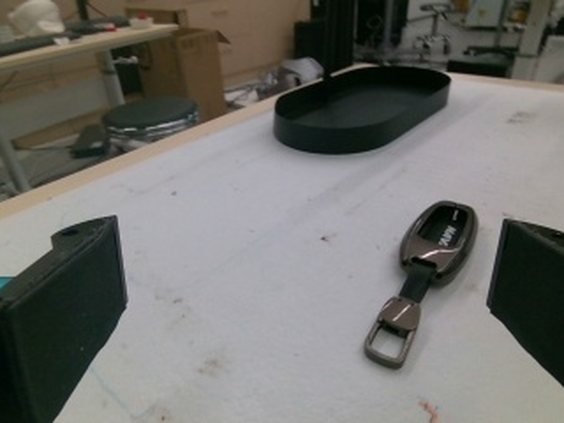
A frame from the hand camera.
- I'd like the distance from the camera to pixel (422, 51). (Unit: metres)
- 3.54 m.
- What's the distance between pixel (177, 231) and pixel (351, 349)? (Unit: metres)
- 0.17 m.
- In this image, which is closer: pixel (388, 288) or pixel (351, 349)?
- Pixel (351, 349).
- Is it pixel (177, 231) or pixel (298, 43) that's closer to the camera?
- Pixel (177, 231).
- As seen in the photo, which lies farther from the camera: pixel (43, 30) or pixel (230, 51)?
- Pixel (230, 51).
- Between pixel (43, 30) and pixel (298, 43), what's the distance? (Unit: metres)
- 2.21 m.
